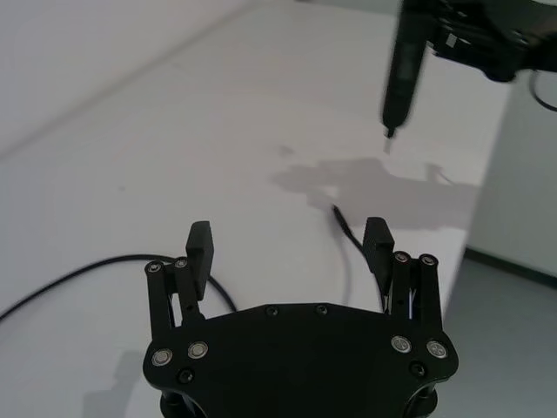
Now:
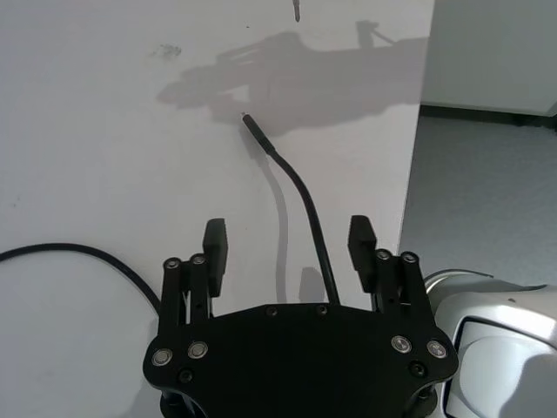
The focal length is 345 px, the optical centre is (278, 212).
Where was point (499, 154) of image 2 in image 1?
[540, 314]
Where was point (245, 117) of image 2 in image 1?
[334, 207]
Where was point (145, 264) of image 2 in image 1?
[236, 290]
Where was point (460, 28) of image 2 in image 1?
[510, 188]
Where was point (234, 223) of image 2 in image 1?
[310, 279]
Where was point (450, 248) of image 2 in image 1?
[477, 398]
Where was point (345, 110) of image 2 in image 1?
[408, 221]
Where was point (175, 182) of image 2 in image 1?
[271, 238]
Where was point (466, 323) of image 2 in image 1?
out of view
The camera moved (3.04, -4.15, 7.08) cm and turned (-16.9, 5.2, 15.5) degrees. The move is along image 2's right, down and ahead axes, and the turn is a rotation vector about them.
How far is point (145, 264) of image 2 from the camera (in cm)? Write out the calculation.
Match in image 1: (236, 290)
Lens distortion: small
Without the rotation = (236, 290) rotated by (16.9, -5.2, -15.5) degrees = (214, 201)
Disparity in x = 214 - 145 = 69 px
Pixels from centre = 214 - 278 = -64 px
Depth = (focal length × move right - pixels from centre × move ahead) / disparity = (345 × 3.04 - (-64) × 7.08) / 69 = (1048.8 - (-453.12)) / 69 = 1501.92 / 69 = 21.8 cm
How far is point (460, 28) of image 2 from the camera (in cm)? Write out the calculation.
Match in image 1: (510, 188)
Lens distortion: small
Without the rotation = (510, 188) rotated by (16.9, -5.2, -15.5) degrees = (457, 25)
Disparity in x = 457 - 460 = -3 px, too small to triangulate
Estimated depth ≈ 85.7 cm
